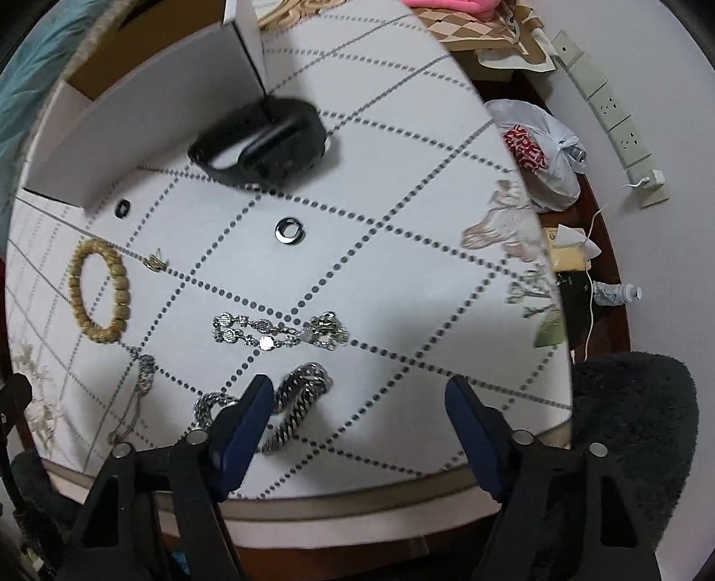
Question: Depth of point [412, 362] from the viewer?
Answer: ~12.9 centimeters

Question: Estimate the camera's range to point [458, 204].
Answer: ~13.4 centimeters

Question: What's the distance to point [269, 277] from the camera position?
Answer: ~13.4 centimeters

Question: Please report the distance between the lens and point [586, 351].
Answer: ~51.3 centimeters

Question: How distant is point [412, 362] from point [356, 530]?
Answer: ~11.0 centimeters

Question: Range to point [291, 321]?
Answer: ~13.2 centimeters

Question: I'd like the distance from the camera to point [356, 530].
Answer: ~12.3 centimeters

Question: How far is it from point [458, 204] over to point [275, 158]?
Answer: ~9.1 centimeters

